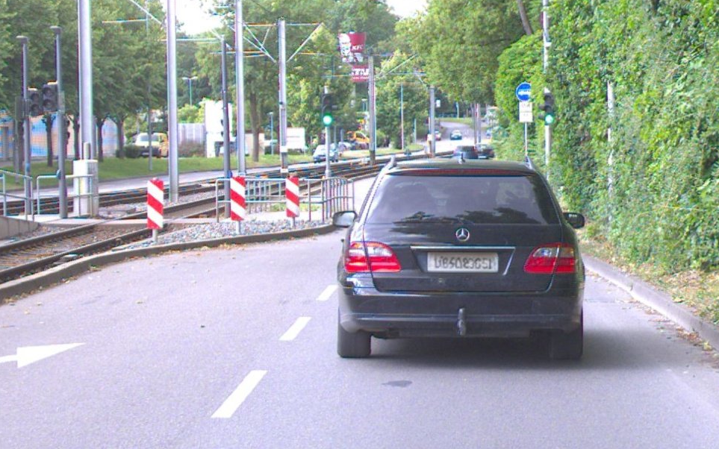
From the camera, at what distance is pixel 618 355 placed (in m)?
20.0

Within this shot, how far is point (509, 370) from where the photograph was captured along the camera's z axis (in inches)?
722

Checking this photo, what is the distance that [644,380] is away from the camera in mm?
17537

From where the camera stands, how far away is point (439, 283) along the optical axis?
56.8 ft

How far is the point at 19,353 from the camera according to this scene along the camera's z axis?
1955cm

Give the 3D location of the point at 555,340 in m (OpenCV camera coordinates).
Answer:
(1.38, 0.81, 17.93)

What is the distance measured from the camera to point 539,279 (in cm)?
1728

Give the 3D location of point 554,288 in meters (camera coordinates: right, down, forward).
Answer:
(1.32, 0.43, 17.32)

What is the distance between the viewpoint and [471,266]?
17274mm

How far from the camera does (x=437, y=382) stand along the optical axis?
678 inches

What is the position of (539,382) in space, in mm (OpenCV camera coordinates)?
(1215, 1061, 17238)

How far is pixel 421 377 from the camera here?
693 inches
